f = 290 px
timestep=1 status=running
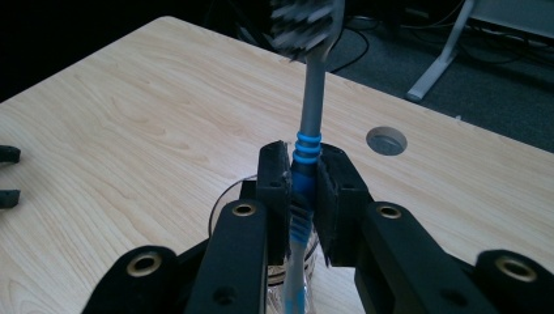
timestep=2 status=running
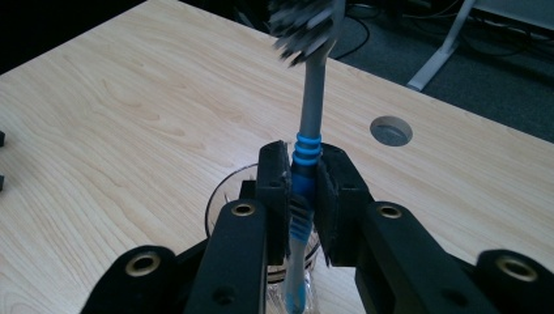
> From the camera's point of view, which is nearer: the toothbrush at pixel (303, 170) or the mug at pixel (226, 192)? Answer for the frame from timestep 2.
the toothbrush
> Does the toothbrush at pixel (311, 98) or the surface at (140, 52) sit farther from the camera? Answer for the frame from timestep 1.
the surface at (140, 52)
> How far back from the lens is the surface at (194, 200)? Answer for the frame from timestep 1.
approx. 324 mm
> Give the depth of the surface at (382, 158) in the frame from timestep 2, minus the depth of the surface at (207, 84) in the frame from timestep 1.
-134 mm
